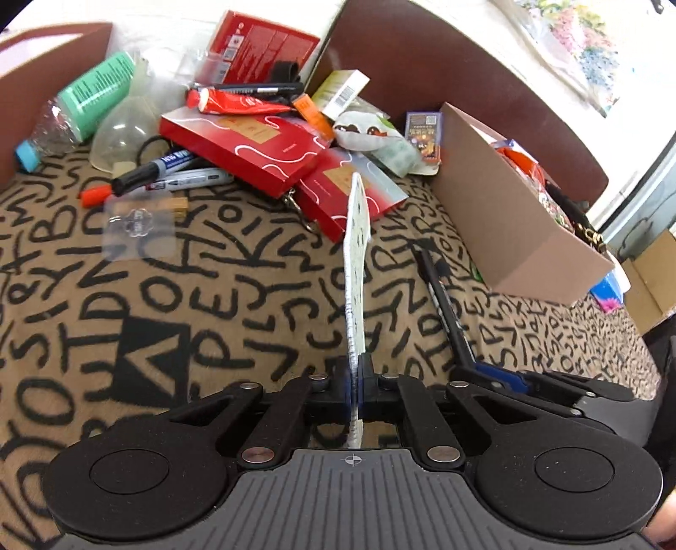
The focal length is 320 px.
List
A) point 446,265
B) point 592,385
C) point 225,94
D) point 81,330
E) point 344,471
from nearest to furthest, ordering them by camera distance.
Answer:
1. point 344,471
2. point 81,330
3. point 592,385
4. point 225,94
5. point 446,265

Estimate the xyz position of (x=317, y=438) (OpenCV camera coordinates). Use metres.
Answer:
(-0.018, 0.084, 0.163)

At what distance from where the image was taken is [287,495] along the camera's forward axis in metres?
0.047

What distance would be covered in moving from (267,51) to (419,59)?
22.9 cm

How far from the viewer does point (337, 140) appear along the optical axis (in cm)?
32.4

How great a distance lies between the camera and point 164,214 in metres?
0.199

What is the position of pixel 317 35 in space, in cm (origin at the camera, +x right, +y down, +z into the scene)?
(-4.5, -35.0, 33.6)

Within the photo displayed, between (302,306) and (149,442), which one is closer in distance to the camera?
(149,442)

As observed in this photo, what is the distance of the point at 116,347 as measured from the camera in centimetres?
13.8

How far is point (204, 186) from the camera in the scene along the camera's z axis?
9.82 inches

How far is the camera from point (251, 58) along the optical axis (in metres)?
0.289

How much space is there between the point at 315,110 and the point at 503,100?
368 millimetres

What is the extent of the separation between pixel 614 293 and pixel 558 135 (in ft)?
1.248

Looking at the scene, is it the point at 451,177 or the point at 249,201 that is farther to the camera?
the point at 451,177

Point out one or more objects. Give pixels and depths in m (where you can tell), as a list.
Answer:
- green-labelled bottle [95,94]
- red tube [237,103]: 0.250 m
- patterned cloth [176,297]: 0.177 m

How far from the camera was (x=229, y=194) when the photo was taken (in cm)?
25.5

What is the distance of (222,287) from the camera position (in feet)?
0.650

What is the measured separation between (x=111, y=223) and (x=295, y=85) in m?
0.249
